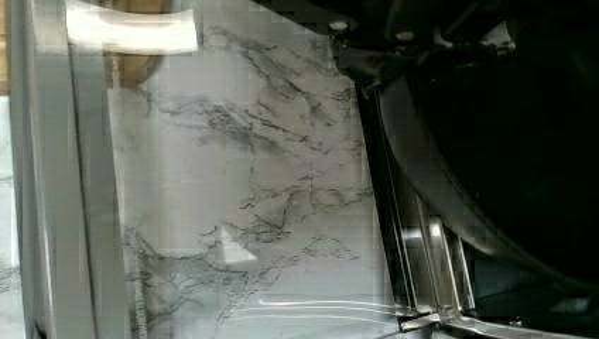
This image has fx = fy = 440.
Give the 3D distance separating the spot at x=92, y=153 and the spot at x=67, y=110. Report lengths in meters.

0.017

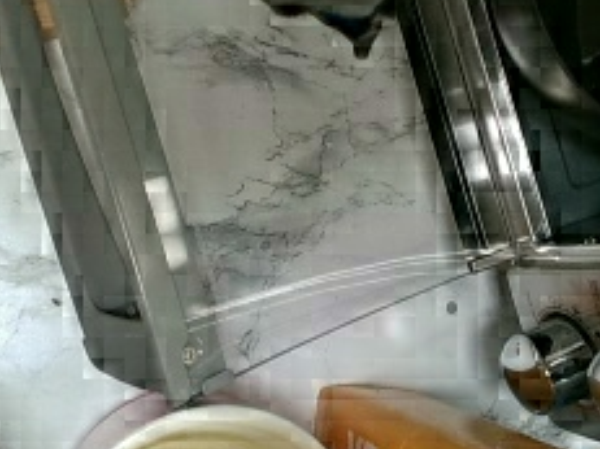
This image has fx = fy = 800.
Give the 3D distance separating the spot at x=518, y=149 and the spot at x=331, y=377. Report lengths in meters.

0.136

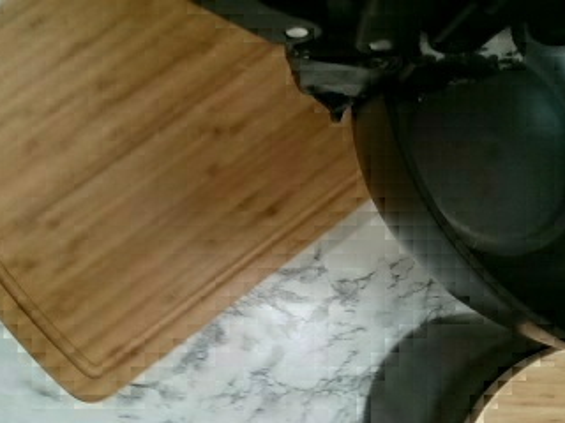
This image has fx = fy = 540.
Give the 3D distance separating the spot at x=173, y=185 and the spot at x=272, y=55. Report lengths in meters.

0.124

